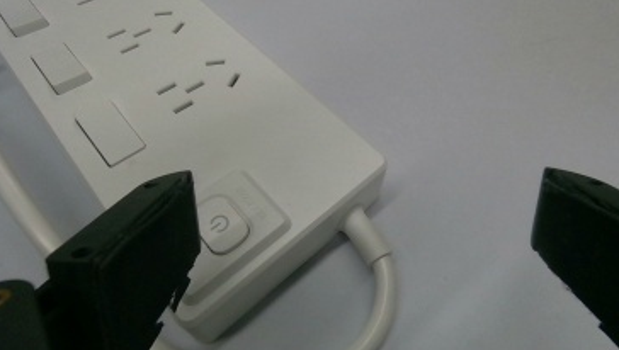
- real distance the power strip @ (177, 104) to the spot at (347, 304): 0.099 meters
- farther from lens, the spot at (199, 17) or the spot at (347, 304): the spot at (199, 17)
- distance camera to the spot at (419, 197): 0.154 meters
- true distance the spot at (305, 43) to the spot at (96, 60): 0.103 meters
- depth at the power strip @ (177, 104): 0.146 meters
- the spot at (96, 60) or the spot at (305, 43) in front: the spot at (96, 60)
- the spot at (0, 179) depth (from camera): 0.129 meters
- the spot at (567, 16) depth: 0.226 meters
